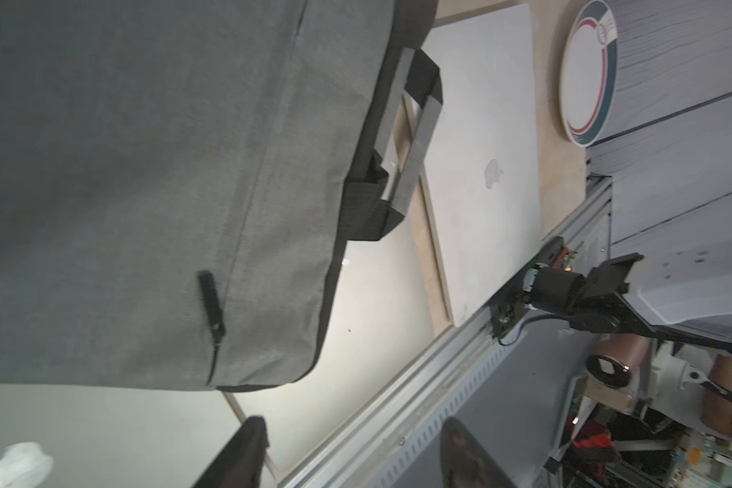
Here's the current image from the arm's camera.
[INFO] lateral correction for the laptop bag seen at (88, 155): 11.2 centimeters to the left
[INFO] gripper-frame up/down to the laptop bag seen at (88, 155): 6.2 centimeters up
[INFO] tool tip to the laptop bag seen at (88, 155) along axis: 7.6 centimeters
